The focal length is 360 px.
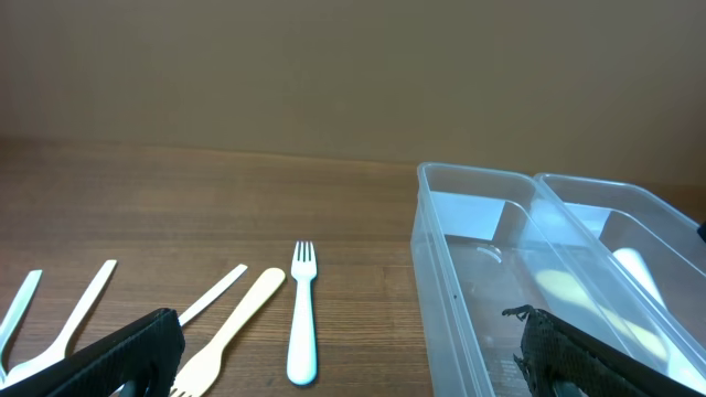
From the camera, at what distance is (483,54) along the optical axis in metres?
0.545

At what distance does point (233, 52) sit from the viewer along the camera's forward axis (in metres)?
0.523

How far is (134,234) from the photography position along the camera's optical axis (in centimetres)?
38.6

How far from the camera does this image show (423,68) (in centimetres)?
55.1

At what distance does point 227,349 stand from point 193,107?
413mm

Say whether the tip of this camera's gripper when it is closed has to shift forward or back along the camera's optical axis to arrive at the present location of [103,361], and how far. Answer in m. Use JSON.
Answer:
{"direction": "back", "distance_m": 0.028}

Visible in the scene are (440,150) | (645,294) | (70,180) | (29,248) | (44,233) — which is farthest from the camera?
(440,150)

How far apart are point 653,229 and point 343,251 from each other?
0.335 m

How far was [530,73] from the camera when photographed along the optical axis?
0.564m

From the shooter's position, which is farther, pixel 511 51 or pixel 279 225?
pixel 511 51

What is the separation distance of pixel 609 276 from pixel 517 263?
5.49 inches

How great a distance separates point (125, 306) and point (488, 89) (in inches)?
22.05

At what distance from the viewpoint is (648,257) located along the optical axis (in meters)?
0.387

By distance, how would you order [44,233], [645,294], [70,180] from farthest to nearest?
1. [70,180]
2. [44,233]
3. [645,294]

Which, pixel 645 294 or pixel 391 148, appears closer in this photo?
pixel 645 294

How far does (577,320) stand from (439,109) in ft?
1.223

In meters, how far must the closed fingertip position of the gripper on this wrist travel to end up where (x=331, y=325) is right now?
0.229

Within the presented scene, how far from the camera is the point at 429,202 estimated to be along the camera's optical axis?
32.2cm

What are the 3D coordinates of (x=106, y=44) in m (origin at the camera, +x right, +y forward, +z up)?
(-0.354, 0.506, 0.221)

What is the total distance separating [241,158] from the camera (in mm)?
581

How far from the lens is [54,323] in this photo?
11.01 inches

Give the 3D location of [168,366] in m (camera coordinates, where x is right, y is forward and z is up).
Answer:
(-0.047, 0.090, -0.042)

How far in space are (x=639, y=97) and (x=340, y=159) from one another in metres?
0.515

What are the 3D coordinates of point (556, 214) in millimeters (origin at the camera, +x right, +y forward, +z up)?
(198, 349, -15)

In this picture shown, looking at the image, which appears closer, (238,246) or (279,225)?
(238,246)

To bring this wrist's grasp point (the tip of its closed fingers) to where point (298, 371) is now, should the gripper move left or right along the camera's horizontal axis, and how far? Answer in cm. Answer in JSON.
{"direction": "left", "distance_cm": 4.0}

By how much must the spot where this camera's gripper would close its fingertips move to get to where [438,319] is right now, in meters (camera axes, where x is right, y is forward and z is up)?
(0.064, 0.174, -0.057)
